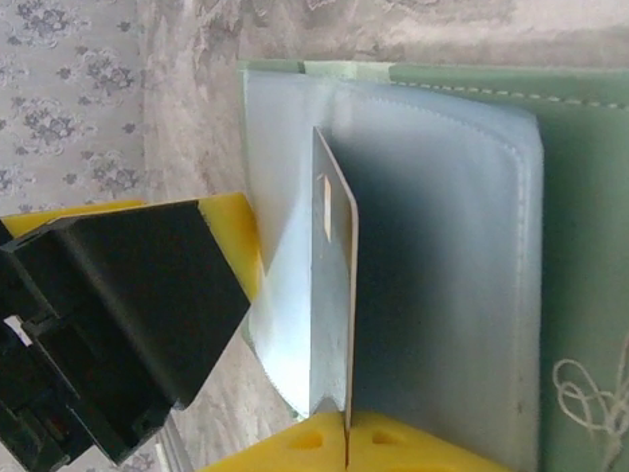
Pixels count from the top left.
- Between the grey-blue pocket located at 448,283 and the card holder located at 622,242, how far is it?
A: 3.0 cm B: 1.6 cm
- A
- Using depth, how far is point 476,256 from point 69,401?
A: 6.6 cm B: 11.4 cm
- B
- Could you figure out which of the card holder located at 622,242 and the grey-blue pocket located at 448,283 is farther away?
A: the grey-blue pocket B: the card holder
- A
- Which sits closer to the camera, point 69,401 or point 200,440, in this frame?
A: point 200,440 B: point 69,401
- B
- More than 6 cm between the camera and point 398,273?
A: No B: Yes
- B
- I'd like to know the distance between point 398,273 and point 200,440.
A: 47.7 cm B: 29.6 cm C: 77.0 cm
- B
